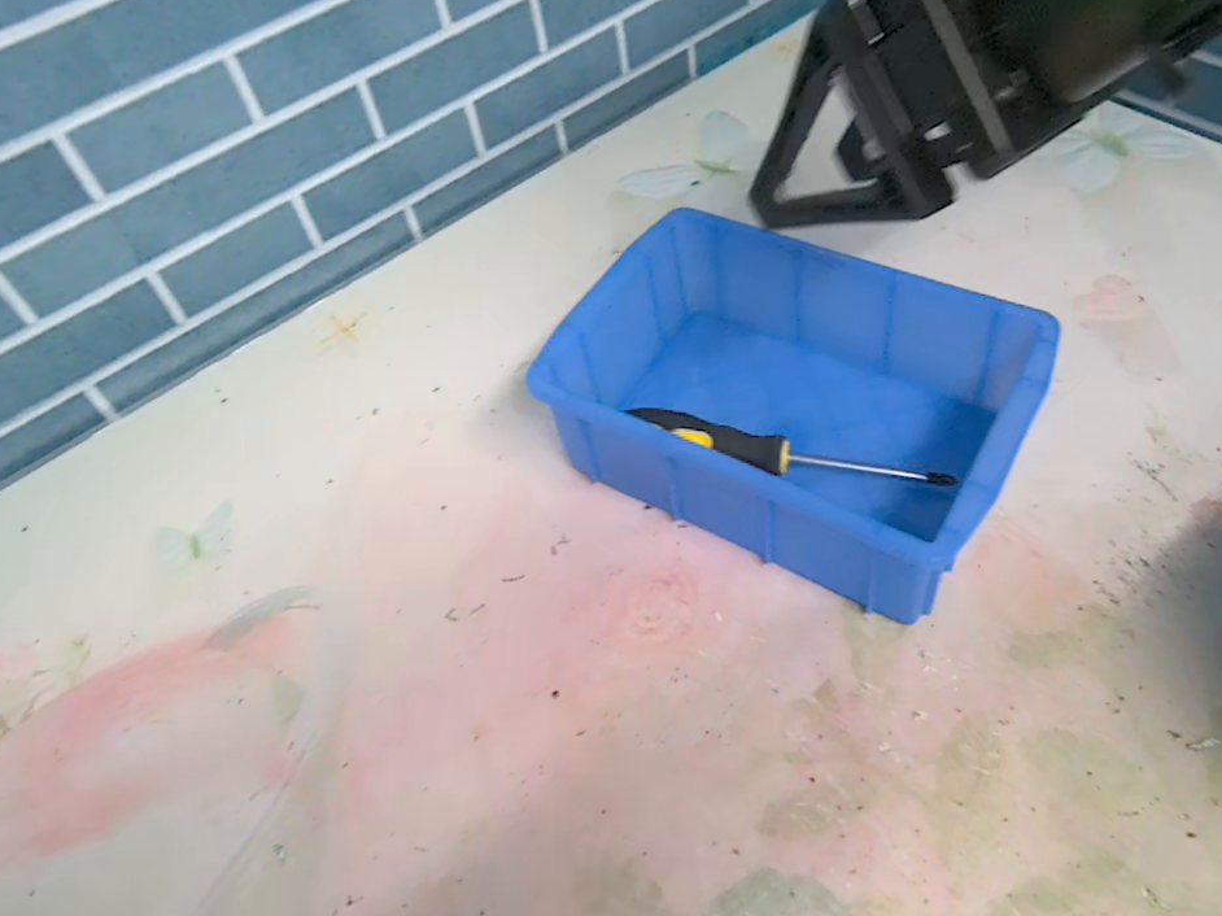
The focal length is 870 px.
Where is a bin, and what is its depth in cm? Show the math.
Pixel: (745, 518)
Endpoints: (592, 289), (1005, 484)
Size in the image = sqrt((1005 - 592)^2 + (484 - 289)^2) = 457 px
True size: about 20.0 cm
Distance = focal length * true size / size in the image = 870 * 20.0 / 457 = 38.1 cm
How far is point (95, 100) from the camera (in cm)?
44.1
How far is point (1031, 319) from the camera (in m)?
0.36
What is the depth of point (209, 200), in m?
0.50
